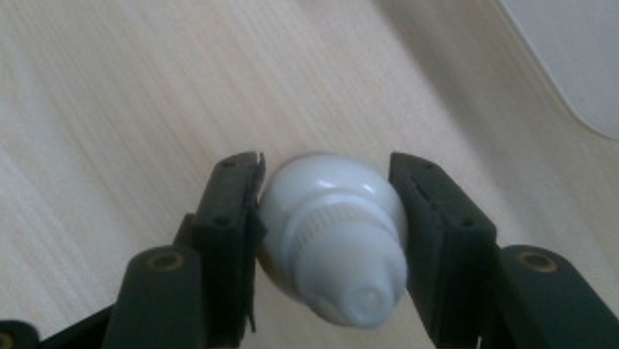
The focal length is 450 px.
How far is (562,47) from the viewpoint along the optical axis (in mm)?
156

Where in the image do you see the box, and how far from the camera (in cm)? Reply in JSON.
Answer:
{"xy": [603, 13], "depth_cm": 15.6}

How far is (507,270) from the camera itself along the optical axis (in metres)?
0.069

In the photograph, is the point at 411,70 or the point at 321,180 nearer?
the point at 321,180

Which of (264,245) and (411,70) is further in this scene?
(411,70)

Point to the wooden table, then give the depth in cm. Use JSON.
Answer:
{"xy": [54, 66], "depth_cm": 14.1}

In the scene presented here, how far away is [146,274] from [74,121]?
0.329 feet

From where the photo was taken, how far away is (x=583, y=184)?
16.1cm

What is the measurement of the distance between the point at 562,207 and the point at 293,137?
0.320 ft

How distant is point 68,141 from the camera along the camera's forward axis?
5.65 inches

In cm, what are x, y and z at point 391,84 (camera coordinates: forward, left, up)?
(15.2, -2.8, 3.1)

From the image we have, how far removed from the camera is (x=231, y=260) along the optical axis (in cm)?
7.4

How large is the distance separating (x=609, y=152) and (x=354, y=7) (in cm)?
10.3

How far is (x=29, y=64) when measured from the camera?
0.140 m

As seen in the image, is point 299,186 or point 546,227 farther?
point 546,227

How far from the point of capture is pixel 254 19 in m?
0.146

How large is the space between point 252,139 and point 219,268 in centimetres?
8.0

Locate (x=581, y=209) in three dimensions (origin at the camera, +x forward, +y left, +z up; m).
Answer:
(0.162, -0.095, -0.012)

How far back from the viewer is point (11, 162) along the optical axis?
0.467 ft
